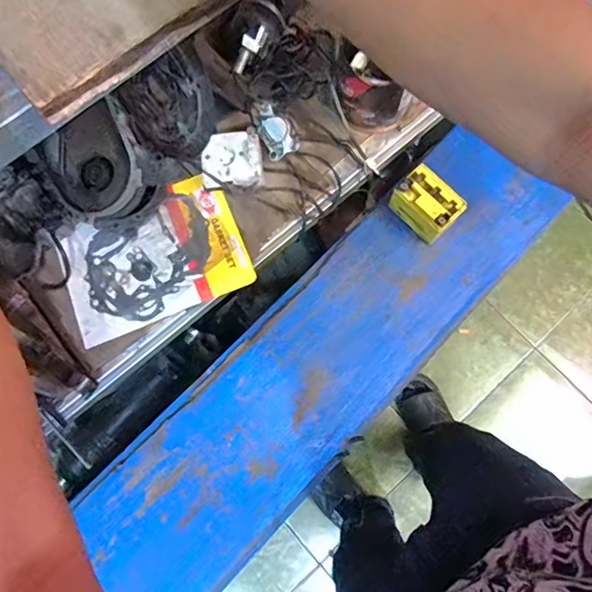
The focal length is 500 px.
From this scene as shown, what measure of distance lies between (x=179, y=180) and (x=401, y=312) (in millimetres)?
473

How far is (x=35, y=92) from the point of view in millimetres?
311

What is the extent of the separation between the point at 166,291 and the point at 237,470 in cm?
32.7

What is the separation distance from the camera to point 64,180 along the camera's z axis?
2.535 ft

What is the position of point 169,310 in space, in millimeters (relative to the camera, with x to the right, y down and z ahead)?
(-219, 25, 871)

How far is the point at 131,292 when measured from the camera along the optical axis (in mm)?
875

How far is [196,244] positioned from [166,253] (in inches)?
2.20

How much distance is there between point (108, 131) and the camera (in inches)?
30.93

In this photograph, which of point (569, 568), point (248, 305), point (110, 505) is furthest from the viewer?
point (248, 305)

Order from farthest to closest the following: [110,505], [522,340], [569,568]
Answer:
[522,340] > [110,505] > [569,568]

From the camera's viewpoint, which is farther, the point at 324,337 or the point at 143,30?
the point at 324,337

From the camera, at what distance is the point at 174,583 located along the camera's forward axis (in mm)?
792

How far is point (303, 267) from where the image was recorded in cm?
121.9

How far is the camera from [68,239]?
890 mm

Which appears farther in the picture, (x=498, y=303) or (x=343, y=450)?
(x=498, y=303)

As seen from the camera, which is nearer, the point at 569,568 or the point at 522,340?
the point at 569,568

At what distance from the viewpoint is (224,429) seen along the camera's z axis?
33.40 inches

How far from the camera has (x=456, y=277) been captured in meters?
0.891

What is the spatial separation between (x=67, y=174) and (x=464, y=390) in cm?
106.1

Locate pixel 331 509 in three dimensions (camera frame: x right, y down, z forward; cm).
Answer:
(8.5, 51.1, 120.5)

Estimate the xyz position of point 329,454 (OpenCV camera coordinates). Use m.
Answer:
(0.057, 0.269, 0.851)

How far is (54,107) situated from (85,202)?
0.490m

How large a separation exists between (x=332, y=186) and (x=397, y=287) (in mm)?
222
